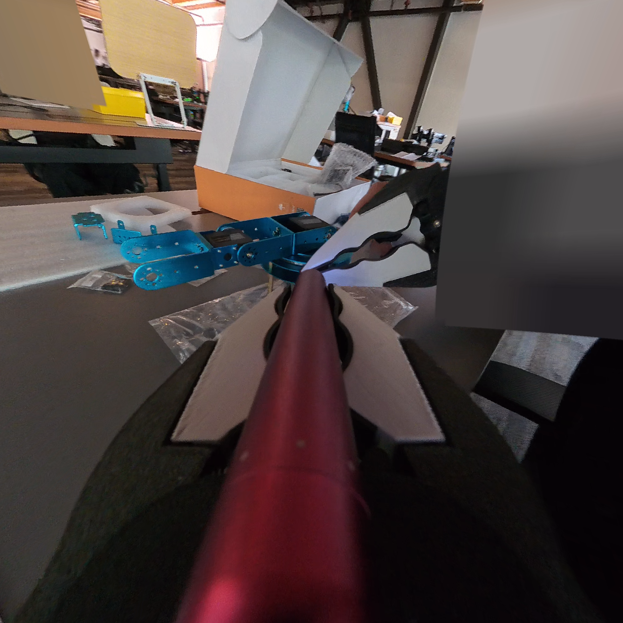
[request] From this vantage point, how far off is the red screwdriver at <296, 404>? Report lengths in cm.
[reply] Looks like 5.6 centimetres.
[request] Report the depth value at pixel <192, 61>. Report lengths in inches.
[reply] The depth is 43.6 inches.
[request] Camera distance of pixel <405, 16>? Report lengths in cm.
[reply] Pixel <405, 16> sits about 500.0 centimetres away.
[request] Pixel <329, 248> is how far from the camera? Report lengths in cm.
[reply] 20.5 centimetres.
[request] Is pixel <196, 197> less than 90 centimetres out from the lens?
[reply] Yes.
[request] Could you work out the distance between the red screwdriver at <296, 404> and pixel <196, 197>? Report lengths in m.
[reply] Just about 0.720 metres.
